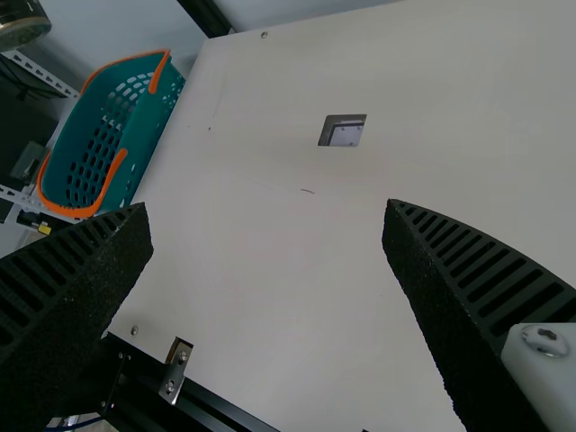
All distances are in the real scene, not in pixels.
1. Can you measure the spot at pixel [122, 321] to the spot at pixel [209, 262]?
Best guess: 18.7 cm.
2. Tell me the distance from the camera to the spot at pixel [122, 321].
It's about 56.7 cm away.
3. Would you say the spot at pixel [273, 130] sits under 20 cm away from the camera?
No.
